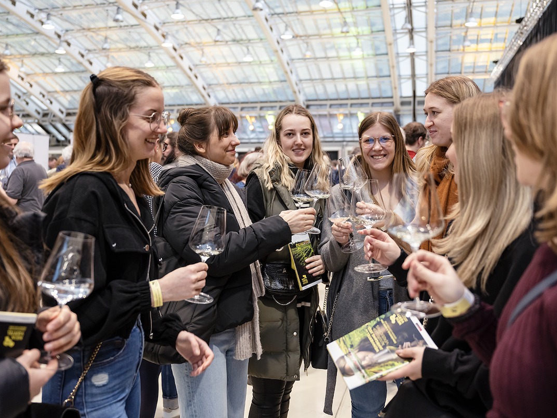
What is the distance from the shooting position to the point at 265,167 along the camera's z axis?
283 cm

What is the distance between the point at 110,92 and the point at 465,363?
4.75 feet

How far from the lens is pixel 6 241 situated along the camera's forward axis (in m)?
1.28

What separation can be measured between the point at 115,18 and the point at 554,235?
1946 cm

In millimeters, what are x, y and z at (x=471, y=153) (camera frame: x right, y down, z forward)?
(586, -169, 1440)

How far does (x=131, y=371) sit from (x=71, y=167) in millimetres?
727

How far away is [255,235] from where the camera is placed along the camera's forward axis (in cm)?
219

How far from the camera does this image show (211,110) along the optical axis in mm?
2513

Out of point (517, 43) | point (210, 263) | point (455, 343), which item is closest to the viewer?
point (455, 343)

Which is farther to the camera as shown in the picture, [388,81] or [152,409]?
[388,81]

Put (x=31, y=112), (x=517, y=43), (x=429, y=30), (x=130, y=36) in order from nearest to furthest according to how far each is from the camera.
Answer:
1. (x=517, y=43)
2. (x=429, y=30)
3. (x=130, y=36)
4. (x=31, y=112)

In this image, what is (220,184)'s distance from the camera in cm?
255

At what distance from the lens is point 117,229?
1.58 m

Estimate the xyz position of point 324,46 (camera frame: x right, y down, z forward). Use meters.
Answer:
(2.00, -6.96, 20.44)

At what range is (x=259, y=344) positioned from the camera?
2.38 meters

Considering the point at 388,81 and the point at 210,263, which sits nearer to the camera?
the point at 210,263

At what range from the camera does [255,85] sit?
23.5 meters

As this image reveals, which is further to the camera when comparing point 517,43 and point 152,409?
point 517,43

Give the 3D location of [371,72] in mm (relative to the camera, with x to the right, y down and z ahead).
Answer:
(4235, -6159, 21520)

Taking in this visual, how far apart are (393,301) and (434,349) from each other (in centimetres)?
112

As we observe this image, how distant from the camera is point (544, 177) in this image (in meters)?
0.91

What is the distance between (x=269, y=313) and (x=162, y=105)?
1.34 m

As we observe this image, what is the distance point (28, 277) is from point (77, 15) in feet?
74.1
